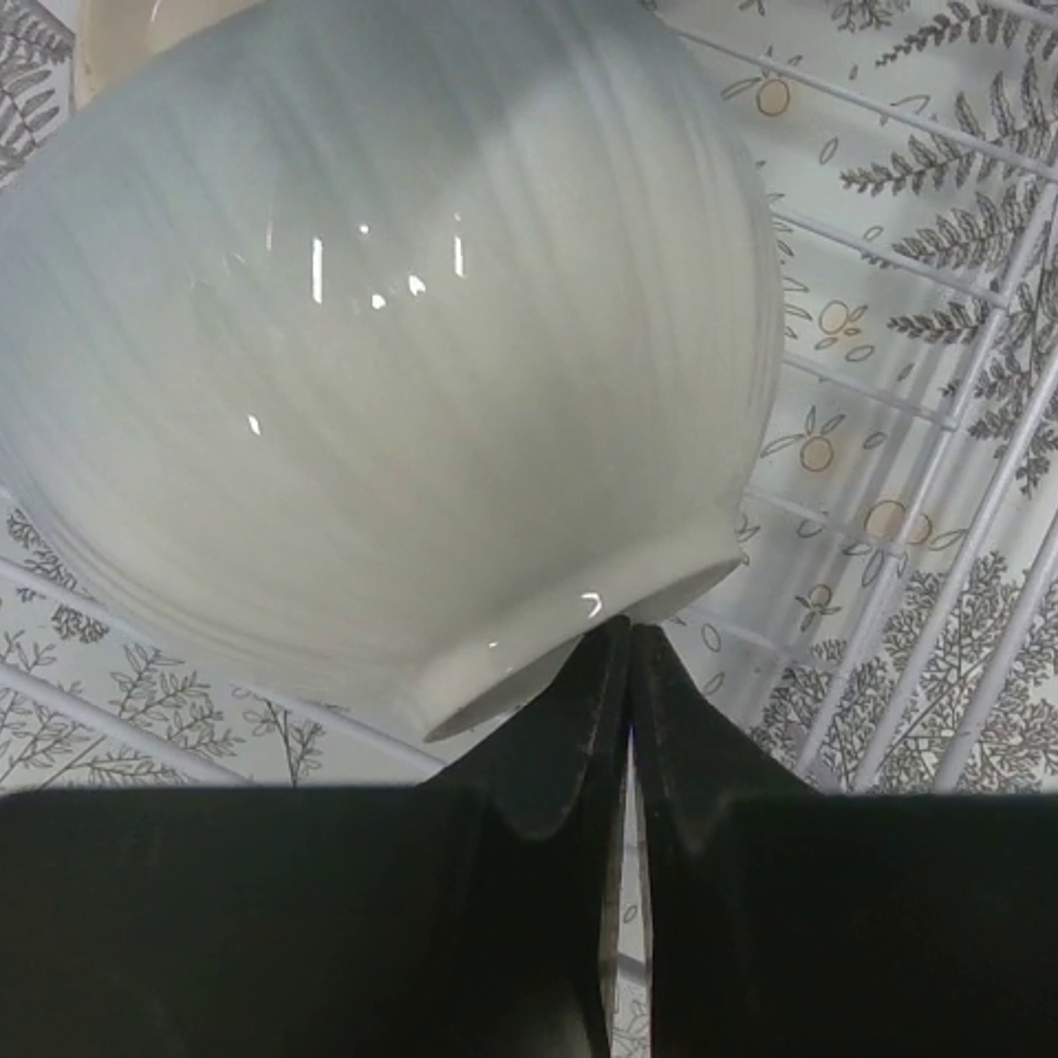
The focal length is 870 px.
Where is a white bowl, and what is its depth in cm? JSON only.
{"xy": [369, 336], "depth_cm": 9.1}
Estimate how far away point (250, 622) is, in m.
0.103
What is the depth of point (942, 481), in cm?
21.4
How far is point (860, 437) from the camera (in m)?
0.215
